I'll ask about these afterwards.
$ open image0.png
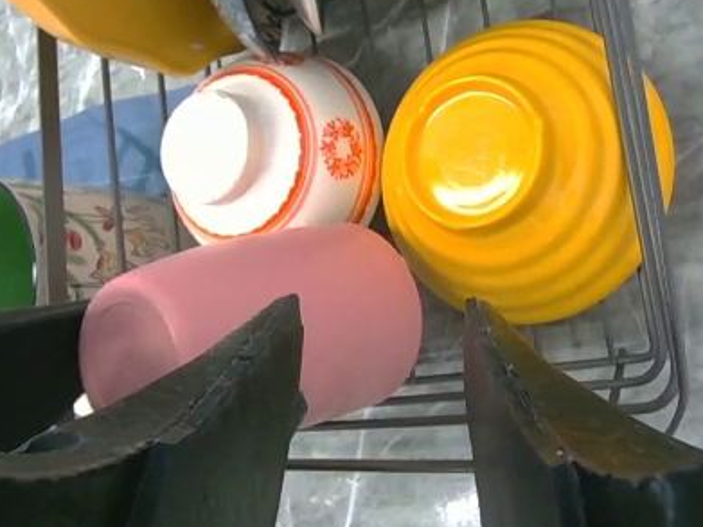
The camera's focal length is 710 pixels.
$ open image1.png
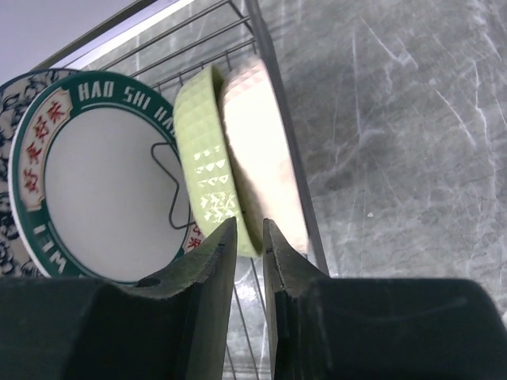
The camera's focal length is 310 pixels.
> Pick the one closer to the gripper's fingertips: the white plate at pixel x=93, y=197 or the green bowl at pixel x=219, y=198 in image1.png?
green bowl
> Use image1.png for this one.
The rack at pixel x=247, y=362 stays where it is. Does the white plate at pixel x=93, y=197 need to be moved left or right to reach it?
right
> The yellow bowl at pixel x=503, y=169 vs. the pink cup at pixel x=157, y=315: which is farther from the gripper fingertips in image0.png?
yellow bowl
